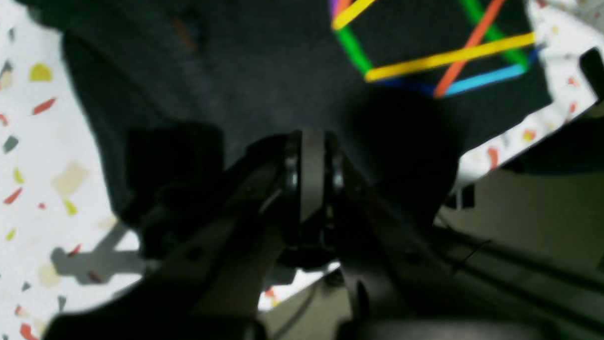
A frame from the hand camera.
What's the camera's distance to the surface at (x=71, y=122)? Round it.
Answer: 0.16 m
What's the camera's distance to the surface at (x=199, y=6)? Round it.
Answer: 0.16 m
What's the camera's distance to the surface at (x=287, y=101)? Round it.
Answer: 0.17 m
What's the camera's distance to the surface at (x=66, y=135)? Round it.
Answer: 0.16 m
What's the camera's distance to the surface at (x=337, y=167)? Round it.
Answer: 0.10 m
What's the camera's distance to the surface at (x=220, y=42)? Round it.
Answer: 0.16 m
